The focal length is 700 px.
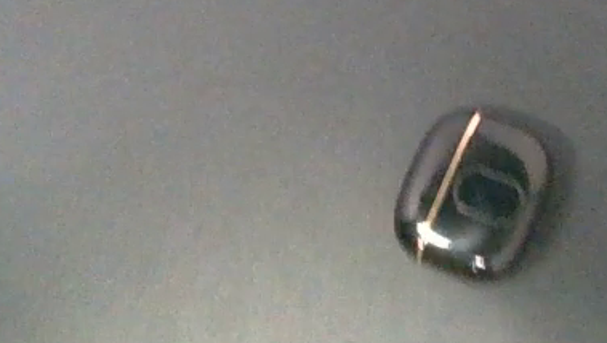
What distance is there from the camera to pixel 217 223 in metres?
0.261

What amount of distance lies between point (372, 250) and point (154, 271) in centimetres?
8.2

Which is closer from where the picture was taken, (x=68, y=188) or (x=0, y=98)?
(x=68, y=188)

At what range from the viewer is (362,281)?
0.782 ft

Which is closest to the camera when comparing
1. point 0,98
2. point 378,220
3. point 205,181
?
point 378,220

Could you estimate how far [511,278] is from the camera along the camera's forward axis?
223 mm

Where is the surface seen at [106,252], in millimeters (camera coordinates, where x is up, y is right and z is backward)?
(-30, -73, -273)

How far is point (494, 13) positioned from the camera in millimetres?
243

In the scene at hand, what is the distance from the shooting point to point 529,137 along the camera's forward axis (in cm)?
21.7

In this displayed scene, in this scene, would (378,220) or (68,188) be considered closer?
(378,220)

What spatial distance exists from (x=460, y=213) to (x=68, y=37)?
0.187 meters

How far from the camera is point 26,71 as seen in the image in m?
0.305

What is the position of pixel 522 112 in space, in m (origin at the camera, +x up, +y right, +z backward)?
(0.020, 0.076, -0.233)

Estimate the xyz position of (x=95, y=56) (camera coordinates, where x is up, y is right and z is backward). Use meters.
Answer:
(0.048, -0.085, -0.295)

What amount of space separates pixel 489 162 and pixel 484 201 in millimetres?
13

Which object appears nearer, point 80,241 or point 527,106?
point 527,106

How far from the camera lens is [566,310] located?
215 millimetres

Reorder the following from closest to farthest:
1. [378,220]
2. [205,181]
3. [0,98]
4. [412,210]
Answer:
[412,210]
[378,220]
[205,181]
[0,98]

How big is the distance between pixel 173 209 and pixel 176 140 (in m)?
0.027

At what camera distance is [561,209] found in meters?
0.222

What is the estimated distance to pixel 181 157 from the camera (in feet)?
0.891

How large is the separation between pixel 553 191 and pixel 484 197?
0.097 feet

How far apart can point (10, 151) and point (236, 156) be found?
0.330 feet
